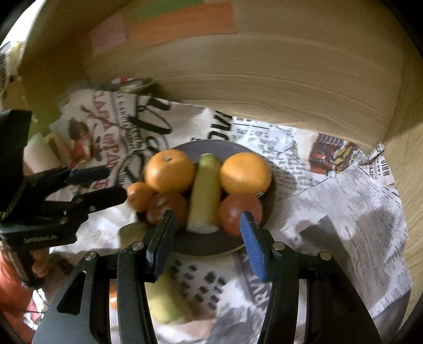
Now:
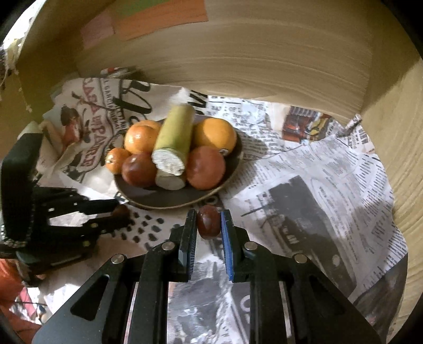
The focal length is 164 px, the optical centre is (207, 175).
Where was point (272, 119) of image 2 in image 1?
[299, 146]
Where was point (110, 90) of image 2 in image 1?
[124, 106]
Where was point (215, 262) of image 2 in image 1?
[248, 307]
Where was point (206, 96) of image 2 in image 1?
[231, 117]
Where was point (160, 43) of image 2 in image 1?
[181, 55]
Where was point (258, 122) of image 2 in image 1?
[285, 149]
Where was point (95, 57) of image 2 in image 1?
[105, 64]
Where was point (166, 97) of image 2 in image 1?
[187, 117]
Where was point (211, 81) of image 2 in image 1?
[237, 101]
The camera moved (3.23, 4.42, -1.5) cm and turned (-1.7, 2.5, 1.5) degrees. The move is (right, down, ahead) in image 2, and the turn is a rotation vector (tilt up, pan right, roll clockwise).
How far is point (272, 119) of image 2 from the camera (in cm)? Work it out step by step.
Same point in image 1: (299, 146)
Lens distortion: too large to triangulate
Depth ≈ 28.8 cm
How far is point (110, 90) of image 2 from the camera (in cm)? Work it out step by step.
Same point in image 1: (124, 106)
Lens distortion: too large to triangulate
Depth ≈ 24.8 cm
